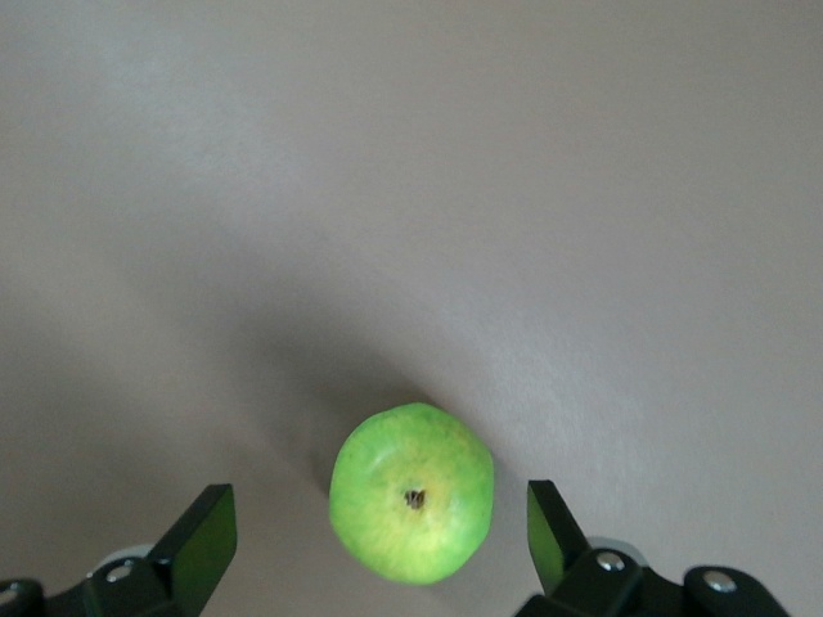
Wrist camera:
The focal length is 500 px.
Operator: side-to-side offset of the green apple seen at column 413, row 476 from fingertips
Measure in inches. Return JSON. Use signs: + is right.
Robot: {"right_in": 0.4}
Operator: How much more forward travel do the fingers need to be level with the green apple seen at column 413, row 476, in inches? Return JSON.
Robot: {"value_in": 1.5}
